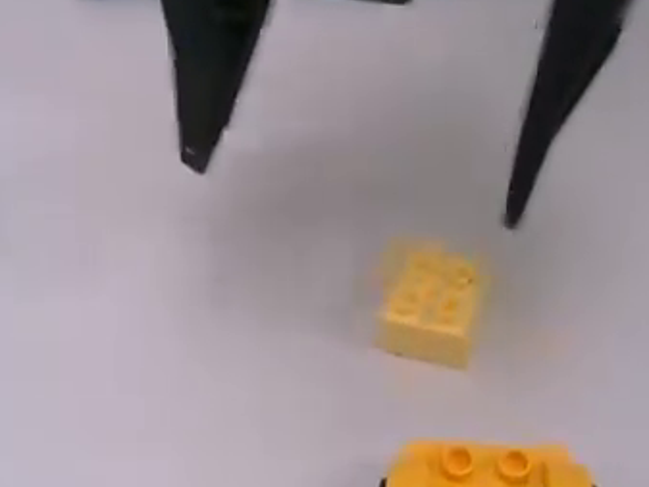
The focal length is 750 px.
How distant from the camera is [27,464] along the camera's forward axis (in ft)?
0.834

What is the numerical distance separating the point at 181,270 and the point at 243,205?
0.141ft

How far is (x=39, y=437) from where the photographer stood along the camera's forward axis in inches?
10.30

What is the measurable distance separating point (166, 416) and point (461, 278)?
0.372ft

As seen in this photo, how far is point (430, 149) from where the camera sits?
0.347m

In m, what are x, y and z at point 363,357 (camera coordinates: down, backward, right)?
(0.041, -0.268, 0.014)

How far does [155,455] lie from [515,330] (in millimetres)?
132

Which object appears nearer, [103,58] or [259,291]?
[259,291]

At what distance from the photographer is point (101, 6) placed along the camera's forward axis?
48.8 centimetres

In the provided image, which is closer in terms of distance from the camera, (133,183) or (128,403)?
(128,403)

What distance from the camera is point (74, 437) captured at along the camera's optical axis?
10.22 inches

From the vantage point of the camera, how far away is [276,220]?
0.326 meters

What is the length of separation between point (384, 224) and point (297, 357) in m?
0.074

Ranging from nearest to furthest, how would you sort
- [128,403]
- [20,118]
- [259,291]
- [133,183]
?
[128,403]
[259,291]
[133,183]
[20,118]

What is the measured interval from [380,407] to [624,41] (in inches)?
10.04

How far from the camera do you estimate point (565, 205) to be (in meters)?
0.310

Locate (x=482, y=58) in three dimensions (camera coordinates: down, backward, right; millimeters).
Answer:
(-97, -395, 83)

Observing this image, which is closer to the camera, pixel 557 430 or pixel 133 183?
pixel 557 430

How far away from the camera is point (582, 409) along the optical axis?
0.790 ft

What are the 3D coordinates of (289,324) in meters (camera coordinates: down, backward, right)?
(0.030, -0.283, -0.013)

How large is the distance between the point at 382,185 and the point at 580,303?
10.3 cm

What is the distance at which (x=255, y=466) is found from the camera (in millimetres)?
242

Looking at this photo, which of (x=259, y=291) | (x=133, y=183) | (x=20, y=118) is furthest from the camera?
(x=20, y=118)
